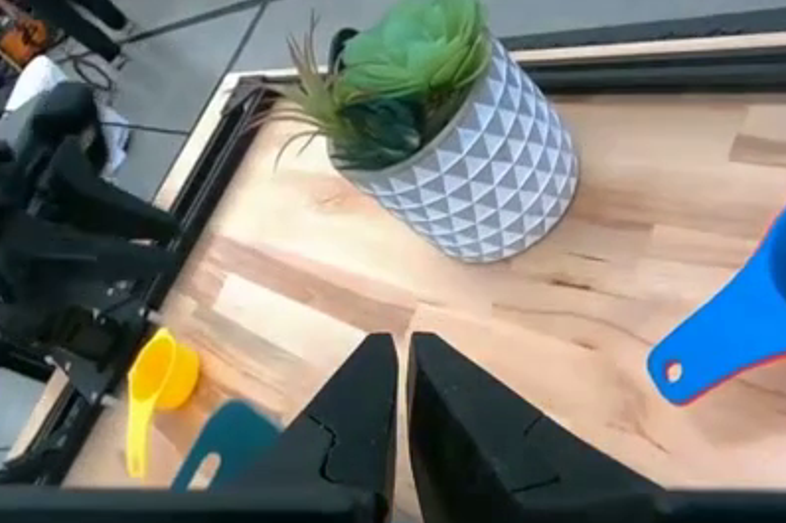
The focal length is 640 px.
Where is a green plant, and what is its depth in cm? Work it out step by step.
Location: (380, 107)
Edges: (295, 105), (487, 61)
Apparent size = √((487 − 295)² + (105 − 61)²) = 197 px
Physical size ≈ 12.0 cm
Depth = focal length × physical size ÷ apparent size = 640 × 12.0 ÷ 197 = 39.0 cm
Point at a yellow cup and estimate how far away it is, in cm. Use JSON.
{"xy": [164, 368], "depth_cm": 63.3}
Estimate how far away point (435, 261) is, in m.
0.509
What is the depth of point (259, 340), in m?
0.612
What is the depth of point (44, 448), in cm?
73.3
